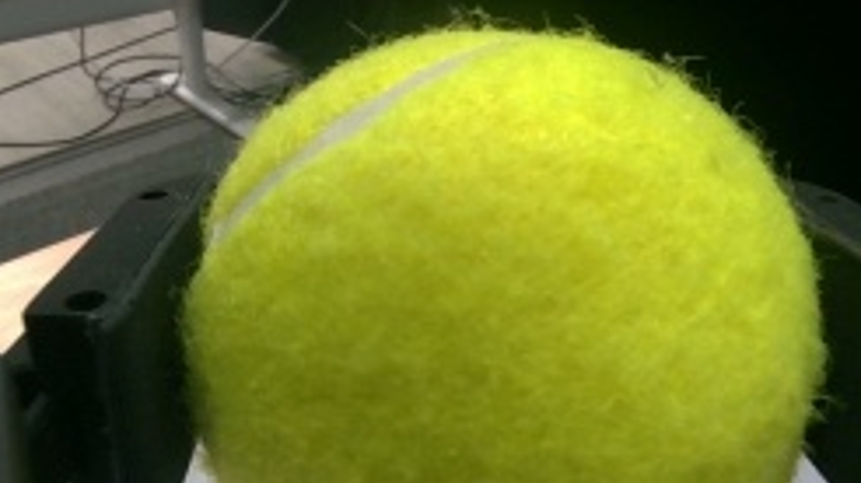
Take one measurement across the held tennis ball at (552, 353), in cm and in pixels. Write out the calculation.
True size ~ 7.0 cm
Edge pixels: (189, 281), (814, 406)
Size in pixels = sqrt((814 - 189)**2 + (406 - 281)**2) = 637 px
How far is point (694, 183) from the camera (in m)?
0.07
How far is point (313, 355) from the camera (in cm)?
7.5
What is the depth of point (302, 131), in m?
0.08
